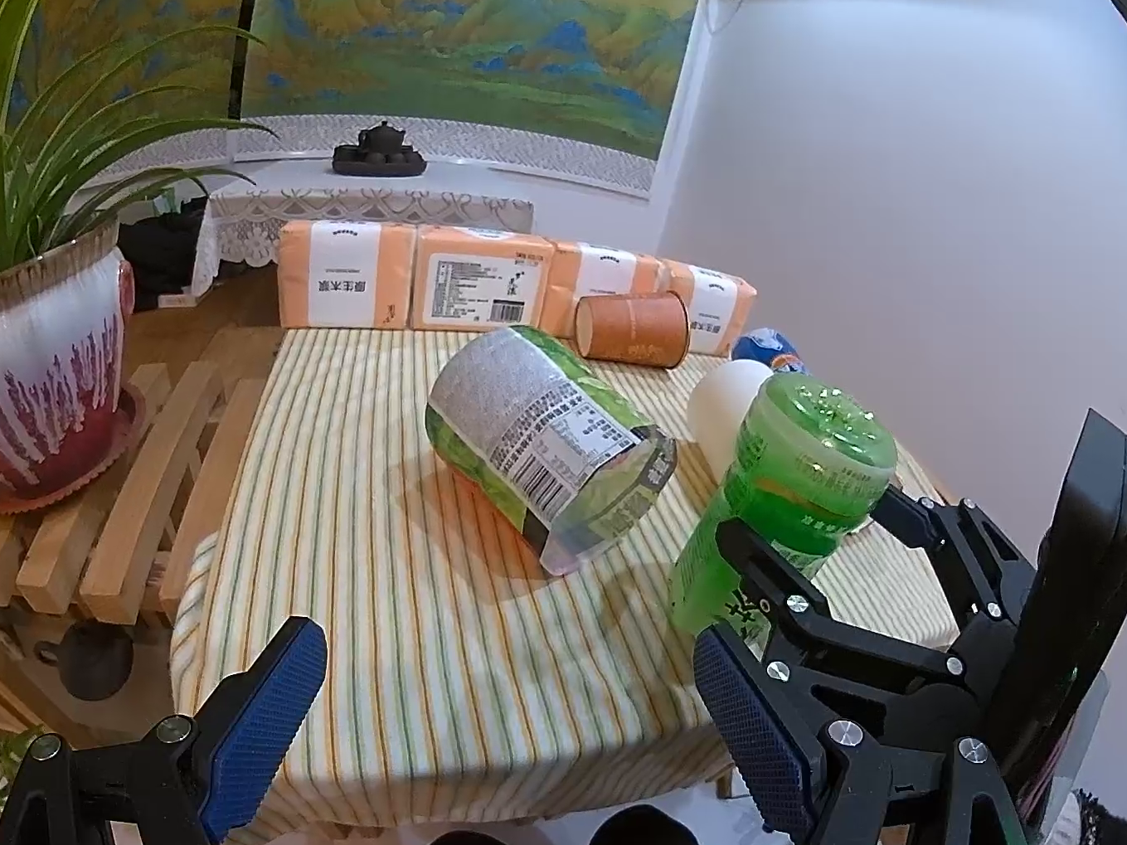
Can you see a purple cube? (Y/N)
N

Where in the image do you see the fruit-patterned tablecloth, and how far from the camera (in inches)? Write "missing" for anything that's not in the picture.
missing

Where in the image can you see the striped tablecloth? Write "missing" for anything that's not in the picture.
x=376, y=577

